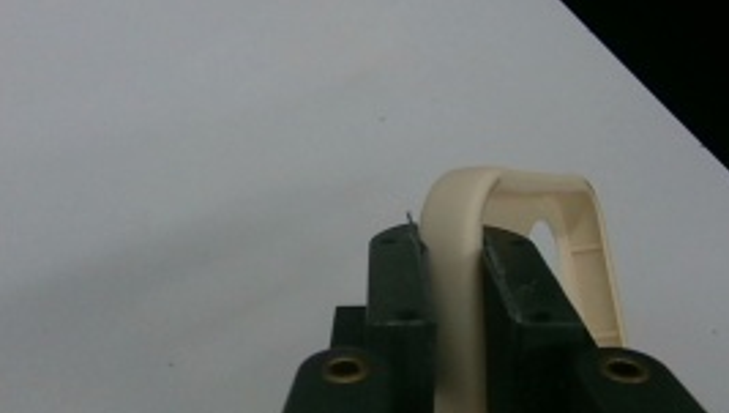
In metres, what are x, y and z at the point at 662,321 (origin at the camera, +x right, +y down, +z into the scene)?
(0.161, 0.062, 0.309)

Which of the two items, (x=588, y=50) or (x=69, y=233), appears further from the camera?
(x=588, y=50)

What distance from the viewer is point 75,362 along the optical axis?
21.5cm

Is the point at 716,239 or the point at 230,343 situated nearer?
the point at 230,343

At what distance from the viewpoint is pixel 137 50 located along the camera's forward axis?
1.005ft

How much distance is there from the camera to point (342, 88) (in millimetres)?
335

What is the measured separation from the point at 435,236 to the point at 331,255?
0.558 feet

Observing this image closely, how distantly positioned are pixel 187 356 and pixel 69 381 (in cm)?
4.0

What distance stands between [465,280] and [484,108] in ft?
0.923

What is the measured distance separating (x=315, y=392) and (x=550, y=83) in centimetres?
37.2

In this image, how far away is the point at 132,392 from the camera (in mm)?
215

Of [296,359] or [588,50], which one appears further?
[588,50]

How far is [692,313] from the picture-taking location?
0.319 meters

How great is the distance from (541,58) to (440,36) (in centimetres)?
7.7

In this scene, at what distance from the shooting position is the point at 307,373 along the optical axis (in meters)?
0.069

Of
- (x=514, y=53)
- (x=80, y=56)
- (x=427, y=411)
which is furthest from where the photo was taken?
(x=514, y=53)

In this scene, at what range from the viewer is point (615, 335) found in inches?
6.89

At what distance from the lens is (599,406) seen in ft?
0.199

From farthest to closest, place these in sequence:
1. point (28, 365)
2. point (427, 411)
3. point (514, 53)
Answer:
point (514, 53) → point (28, 365) → point (427, 411)

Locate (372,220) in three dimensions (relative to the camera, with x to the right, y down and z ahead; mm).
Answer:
(4, 7, 291)

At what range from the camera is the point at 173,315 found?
0.235m

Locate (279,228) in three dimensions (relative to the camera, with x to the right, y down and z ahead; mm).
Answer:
(-38, 10, 273)

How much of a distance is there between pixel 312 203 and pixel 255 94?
71 millimetres
